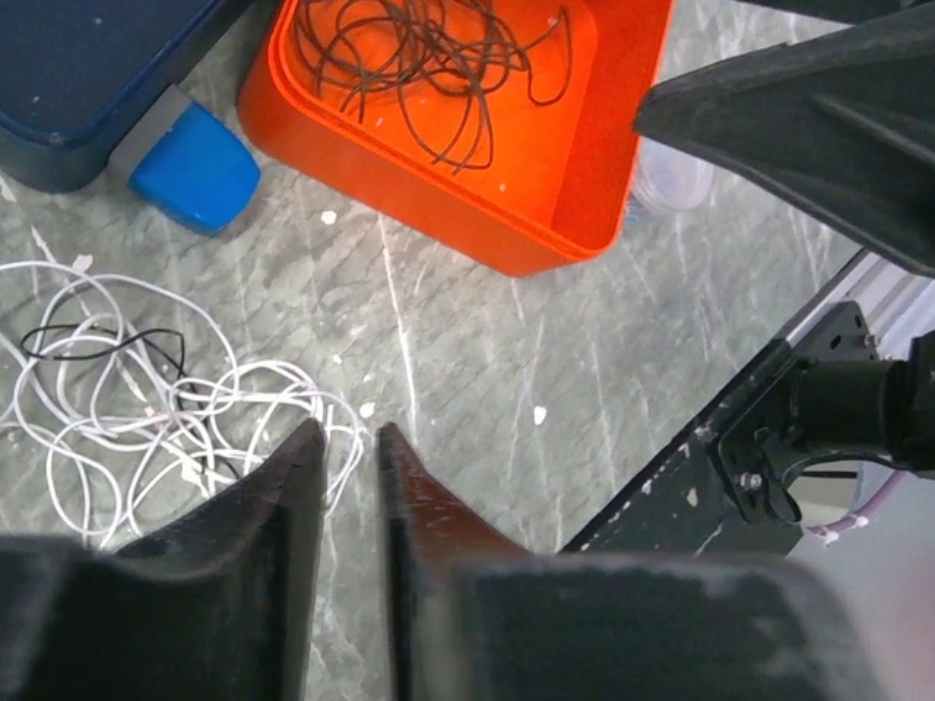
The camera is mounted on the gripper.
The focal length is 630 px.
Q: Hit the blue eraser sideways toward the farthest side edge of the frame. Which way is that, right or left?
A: right
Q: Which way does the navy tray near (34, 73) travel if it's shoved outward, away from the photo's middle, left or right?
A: left
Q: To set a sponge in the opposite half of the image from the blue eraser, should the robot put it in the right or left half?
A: right
